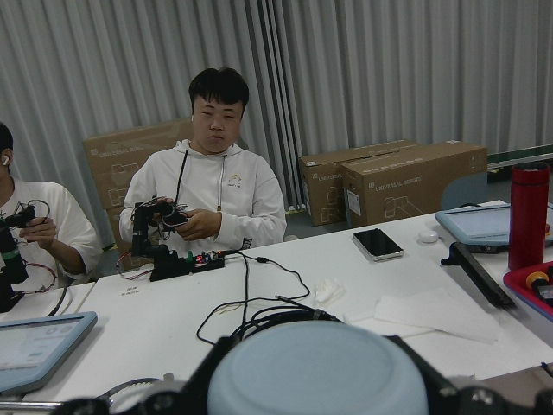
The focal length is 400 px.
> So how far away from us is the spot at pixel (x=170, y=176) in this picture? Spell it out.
Five feet.
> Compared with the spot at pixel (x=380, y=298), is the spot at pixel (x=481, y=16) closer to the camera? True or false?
False.
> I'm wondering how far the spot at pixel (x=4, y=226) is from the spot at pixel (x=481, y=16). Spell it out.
Twelve feet.
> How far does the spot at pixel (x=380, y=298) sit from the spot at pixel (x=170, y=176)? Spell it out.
Three feet.
